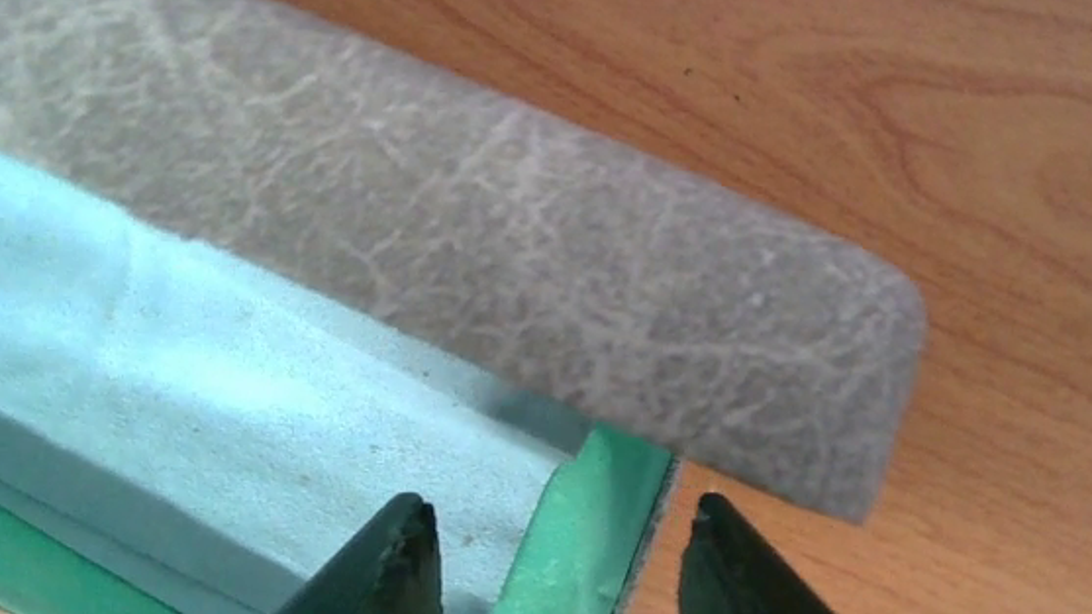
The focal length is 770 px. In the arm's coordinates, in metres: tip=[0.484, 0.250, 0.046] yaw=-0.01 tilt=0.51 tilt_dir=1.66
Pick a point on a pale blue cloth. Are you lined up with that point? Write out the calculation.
Pale blue cloth: at (185, 412)
Going straight down, the gripper lands at: (567, 484)
Error right in the picture ≈ -0.063 m
Error up in the picture ≈ 0.008 m
Picture right, in the arm's axes = (cos(yaw), sin(yaw)) = (cos(-0.01), sin(-0.01)) = (1.000, -0.010)
Picture up, in the arm's axes = (-sin(yaw), cos(yaw)) = (0.010, 1.000)
Move = error right · picture right + error up · picture up = -0.063 · (1.000, -0.010) + 0.008 · (0.010, 1.000) = (-0.063, 0.009) m
Target = tip + move = (0.484, 0.250) + (-0.063, 0.009) = (0.421, 0.259) m
Distance to move = √((-0.063)² + 0.009²) = 0.064 m
Lined up (within 0.02 m)? 0.064 ≥ 0.02, so no
